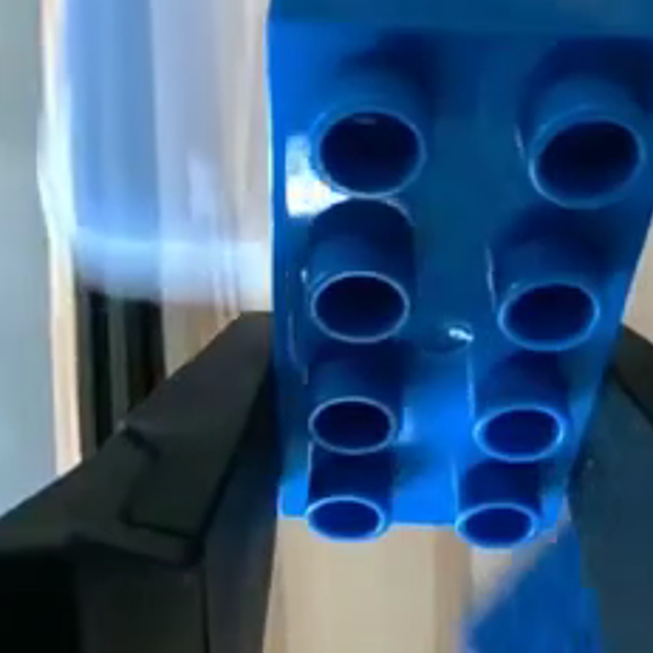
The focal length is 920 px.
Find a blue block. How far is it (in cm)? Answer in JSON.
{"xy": [484, 49], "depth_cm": 6.8}
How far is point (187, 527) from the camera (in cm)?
6.1
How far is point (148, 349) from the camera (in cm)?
28.9
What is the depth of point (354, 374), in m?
0.086
